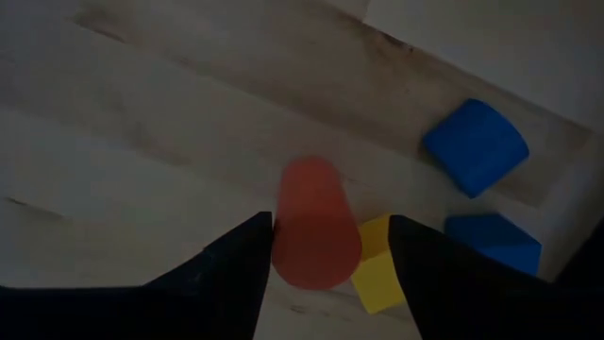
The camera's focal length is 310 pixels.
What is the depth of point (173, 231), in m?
0.167
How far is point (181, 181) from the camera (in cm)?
15.7
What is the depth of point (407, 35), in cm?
13.6
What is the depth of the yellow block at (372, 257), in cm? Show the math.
True size ≈ 4.4 cm
Endpoints: (366, 222), (382, 310)
Apparent size = √((382 - 366)² + (310 - 222)²) = 89 px
Depth = focal length · true size / apparent size = 310 · 4.4 / 89 = 15.3 cm
